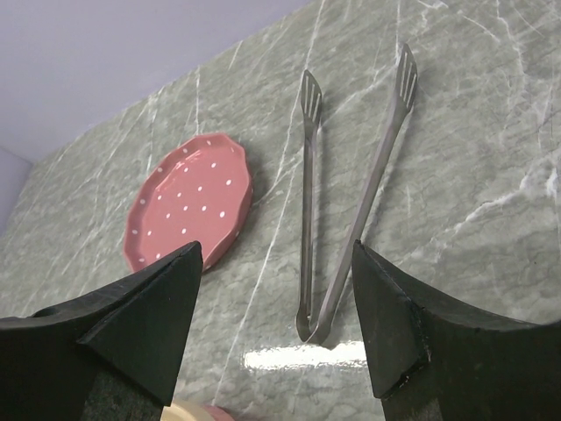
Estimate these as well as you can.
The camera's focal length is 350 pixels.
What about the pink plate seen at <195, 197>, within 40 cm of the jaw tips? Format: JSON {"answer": true}
